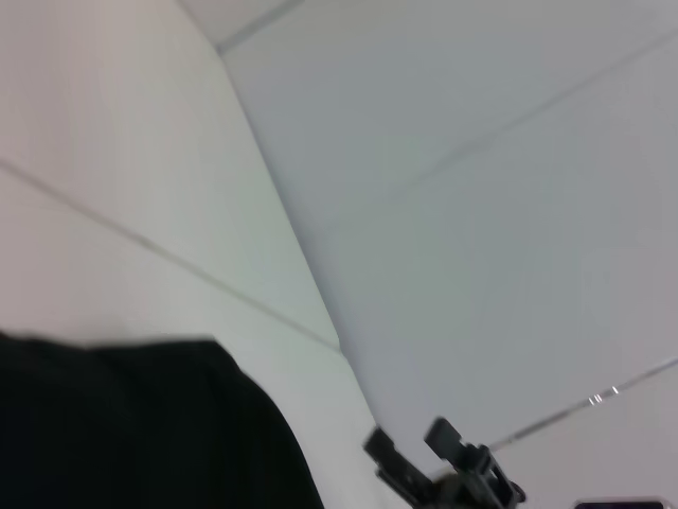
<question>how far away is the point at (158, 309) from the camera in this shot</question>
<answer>Somewhere near 0.450 m.</answer>
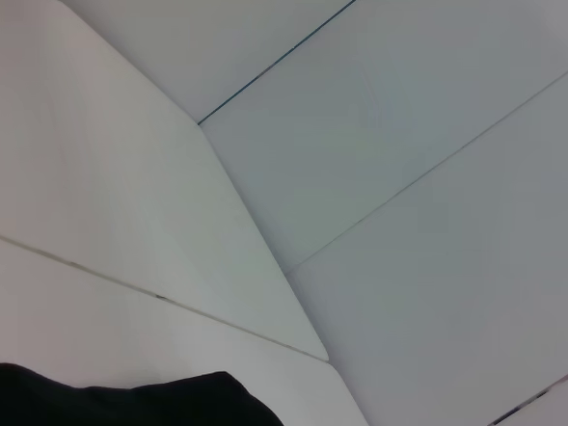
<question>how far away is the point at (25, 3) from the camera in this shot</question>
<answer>Somewhere near 0.726 m.</answer>
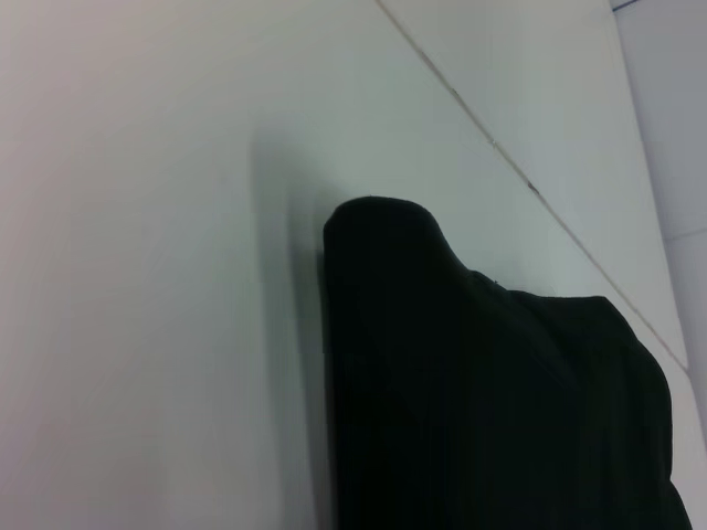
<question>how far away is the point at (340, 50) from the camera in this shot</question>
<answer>Somewhere near 0.271 m.</answer>
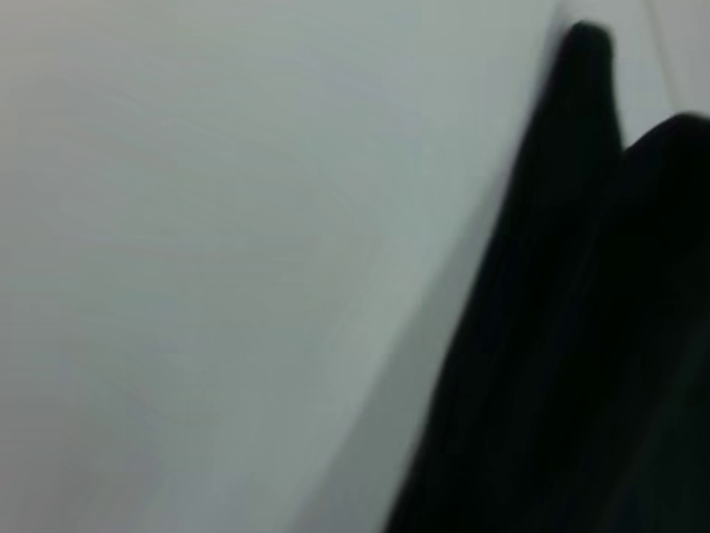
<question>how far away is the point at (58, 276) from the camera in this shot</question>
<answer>Somewhere near 0.152 m.</answer>
